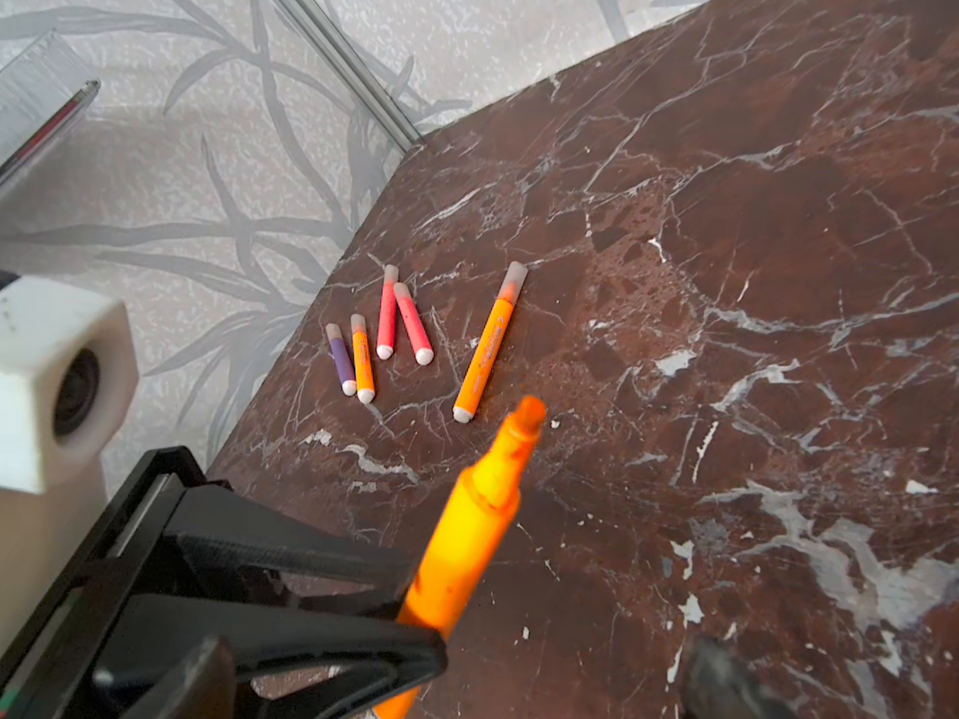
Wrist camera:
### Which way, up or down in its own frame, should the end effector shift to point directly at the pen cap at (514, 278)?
down

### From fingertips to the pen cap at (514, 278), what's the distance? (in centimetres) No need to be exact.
roughly 35cm

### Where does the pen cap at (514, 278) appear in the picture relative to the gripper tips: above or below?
above

